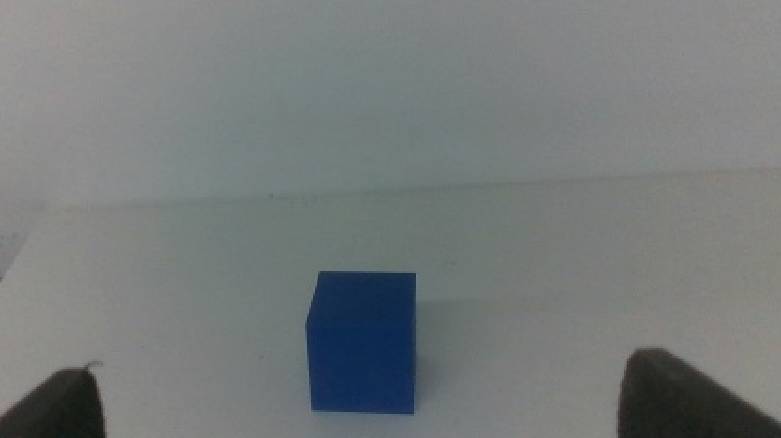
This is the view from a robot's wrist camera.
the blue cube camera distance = 39.6 centimetres
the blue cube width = 5.0 centimetres
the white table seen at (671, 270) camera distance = 52.0 centimetres
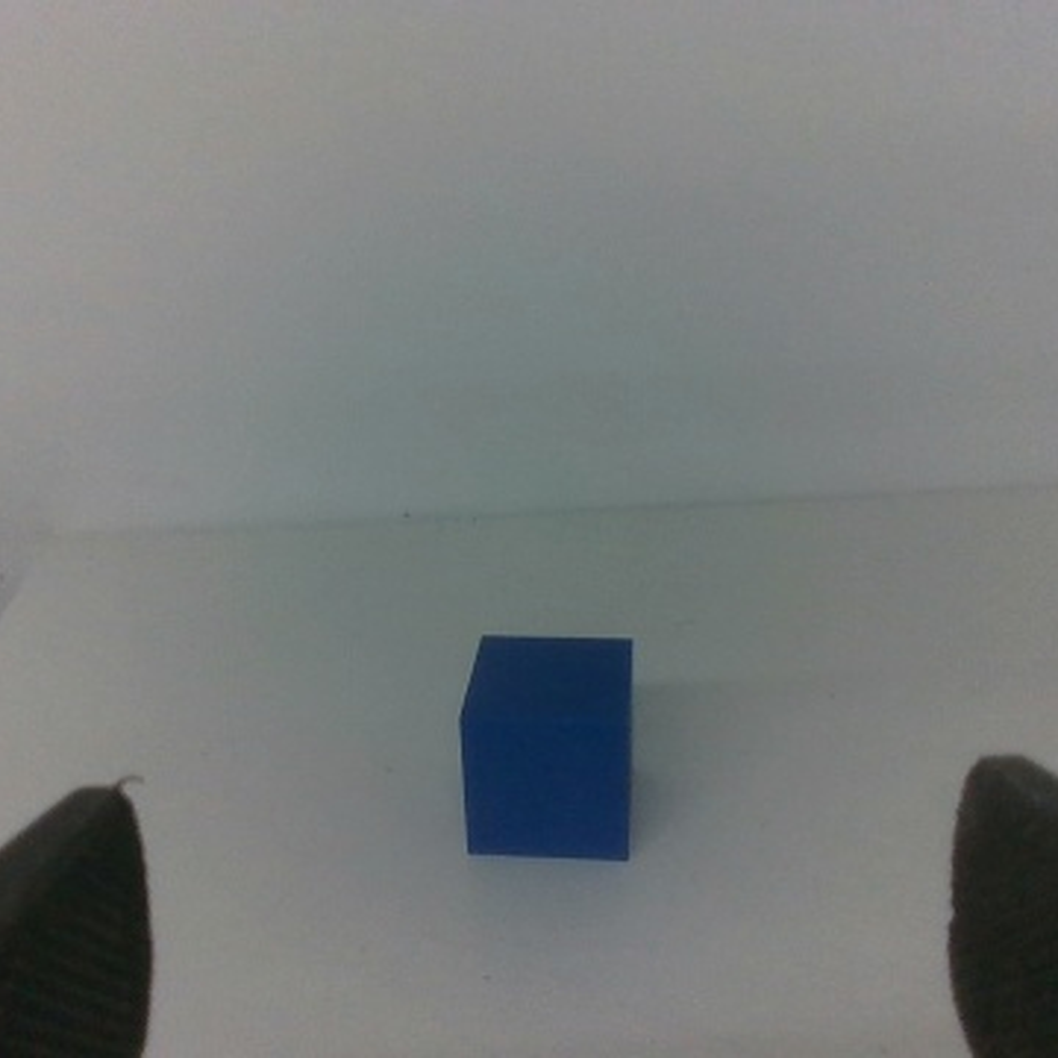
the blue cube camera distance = 39.5 centimetres
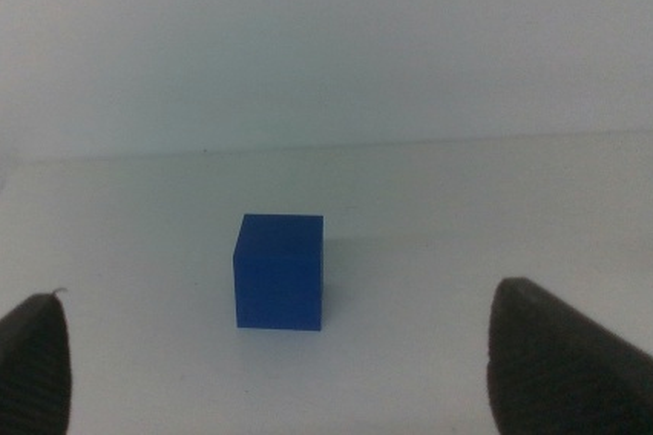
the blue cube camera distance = 39.6 centimetres
